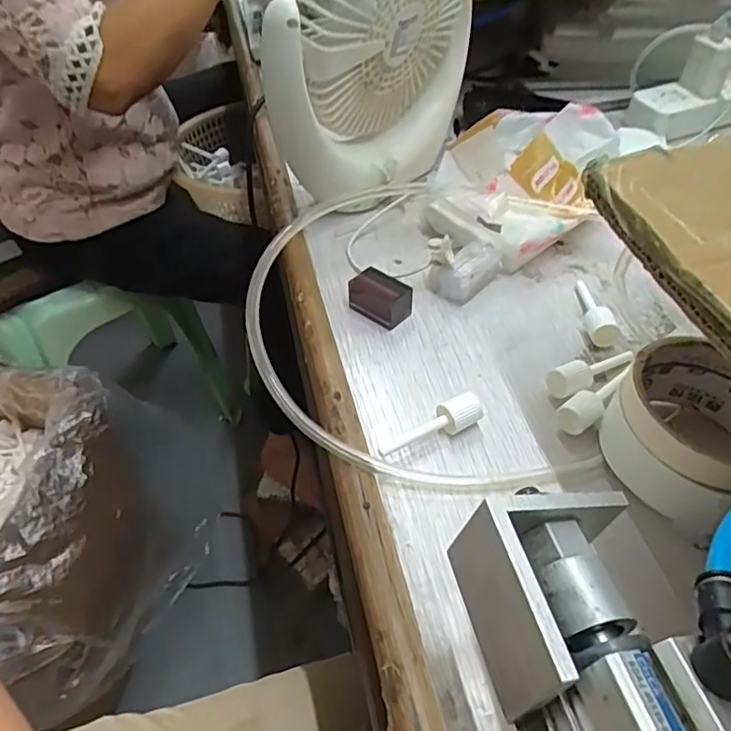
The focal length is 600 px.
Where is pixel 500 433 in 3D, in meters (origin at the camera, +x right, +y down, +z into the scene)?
(0.078, 0.039, 0.345)

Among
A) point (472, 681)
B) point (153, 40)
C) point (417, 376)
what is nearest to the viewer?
point (472, 681)

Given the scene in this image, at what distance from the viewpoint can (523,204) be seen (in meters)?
0.444

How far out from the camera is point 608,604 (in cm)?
19.4

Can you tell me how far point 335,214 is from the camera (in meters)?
0.494

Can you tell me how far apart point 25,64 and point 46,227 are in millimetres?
261

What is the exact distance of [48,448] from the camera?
2.083 ft

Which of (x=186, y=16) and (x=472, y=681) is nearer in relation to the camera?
(x=472, y=681)

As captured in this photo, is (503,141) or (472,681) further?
(503,141)

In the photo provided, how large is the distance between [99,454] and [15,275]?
390mm

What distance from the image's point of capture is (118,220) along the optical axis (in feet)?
2.637

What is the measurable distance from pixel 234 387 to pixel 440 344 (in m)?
1.063

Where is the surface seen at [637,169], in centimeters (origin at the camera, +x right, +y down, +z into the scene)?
(12.3, -8.9, 27.0)

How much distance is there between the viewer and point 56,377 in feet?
2.311

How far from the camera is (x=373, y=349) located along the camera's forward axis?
392 mm

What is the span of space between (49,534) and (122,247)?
0.415 metres

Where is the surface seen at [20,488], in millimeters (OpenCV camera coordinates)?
(-350, 124, 605)

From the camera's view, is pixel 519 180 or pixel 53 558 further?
pixel 53 558

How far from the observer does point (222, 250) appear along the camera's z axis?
0.853 m

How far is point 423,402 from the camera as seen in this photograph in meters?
0.358

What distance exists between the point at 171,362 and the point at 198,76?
69.4 centimetres

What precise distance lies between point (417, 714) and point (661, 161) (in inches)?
10.26

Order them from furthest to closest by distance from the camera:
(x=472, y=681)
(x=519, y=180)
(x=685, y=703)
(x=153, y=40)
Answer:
(x=153, y=40), (x=519, y=180), (x=472, y=681), (x=685, y=703)
